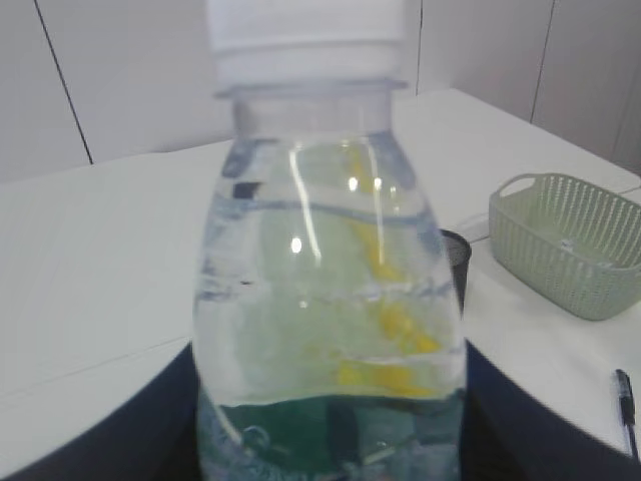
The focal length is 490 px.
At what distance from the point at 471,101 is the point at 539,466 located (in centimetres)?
124.8

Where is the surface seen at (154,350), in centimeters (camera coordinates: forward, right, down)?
(61.5, -20.7, 15.6)

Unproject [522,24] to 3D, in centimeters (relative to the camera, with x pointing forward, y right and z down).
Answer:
(121.7, 49.2, -48.9)

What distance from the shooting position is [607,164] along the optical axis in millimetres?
914

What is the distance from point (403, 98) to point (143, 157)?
0.638 m

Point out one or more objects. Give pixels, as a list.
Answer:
- basket [571,242]
- clear water bottle [331,261]

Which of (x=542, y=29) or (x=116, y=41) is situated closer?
(x=116, y=41)

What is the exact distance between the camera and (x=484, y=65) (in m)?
1.252

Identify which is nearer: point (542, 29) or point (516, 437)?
point (516, 437)

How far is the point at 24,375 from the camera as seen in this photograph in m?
0.596

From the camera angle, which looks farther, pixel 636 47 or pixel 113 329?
pixel 636 47

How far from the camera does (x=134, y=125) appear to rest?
3.380 feet

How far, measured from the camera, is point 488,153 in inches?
38.72

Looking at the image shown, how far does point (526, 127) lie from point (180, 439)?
1127 mm

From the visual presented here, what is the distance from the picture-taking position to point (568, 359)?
55.9cm

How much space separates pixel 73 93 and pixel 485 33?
0.929 m

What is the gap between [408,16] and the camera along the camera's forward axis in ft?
3.636

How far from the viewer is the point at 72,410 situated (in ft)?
1.806
